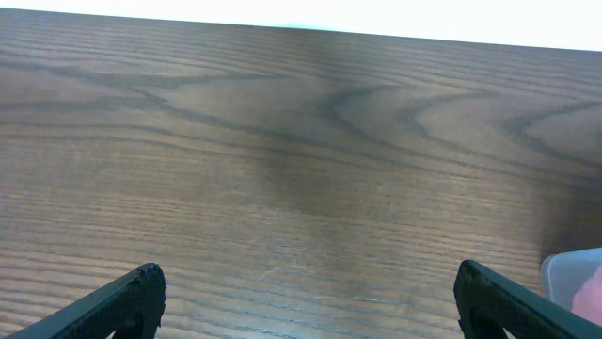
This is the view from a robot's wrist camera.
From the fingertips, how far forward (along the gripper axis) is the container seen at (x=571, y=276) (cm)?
I'd say 11.6 centimeters.
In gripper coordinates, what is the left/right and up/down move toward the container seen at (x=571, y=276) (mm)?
Move 222 millimeters right and 116 millimeters down.
